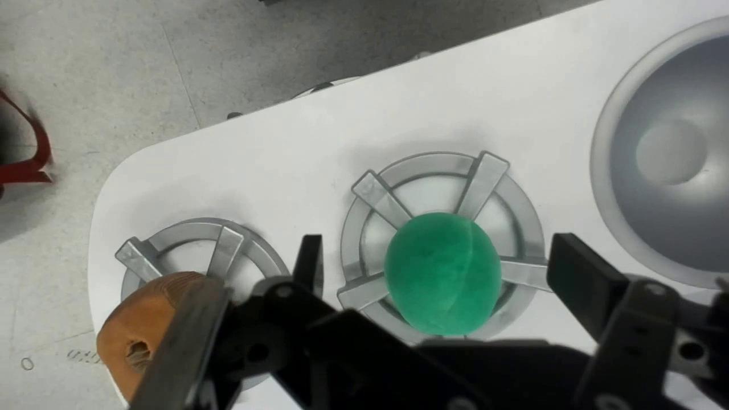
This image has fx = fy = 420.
Looking at this photo, is the green plushy or the spot at (710, 165) farther from where the picture was taken? The spot at (710, 165), by depth.
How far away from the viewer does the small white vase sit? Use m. I'd need a view that shows the small white vase, and this one doesn't.
How far into the scene is the spot at (524, 240), counting from the camera? Use m. Around 0.278m.
Camera-to-spot at (143, 232) range? Use m. Its depth is about 0.315m.
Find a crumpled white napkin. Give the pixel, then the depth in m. I can't answer that: there isn't a crumpled white napkin in the photo.
